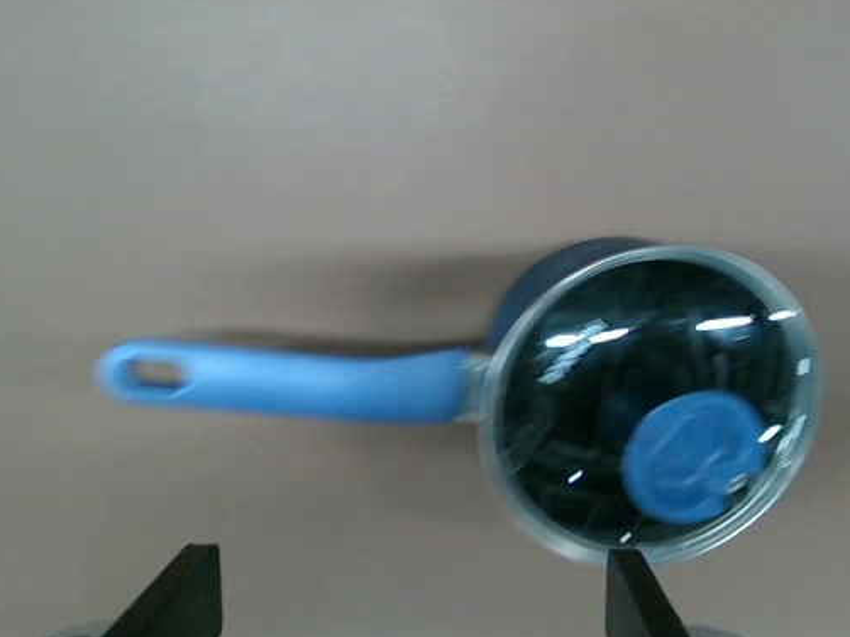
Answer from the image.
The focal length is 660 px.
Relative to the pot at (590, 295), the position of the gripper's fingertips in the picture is lower.
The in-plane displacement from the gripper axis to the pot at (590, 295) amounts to 7 centimeters to the right and 6 centimeters up.
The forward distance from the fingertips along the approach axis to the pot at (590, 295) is 15 centimeters.
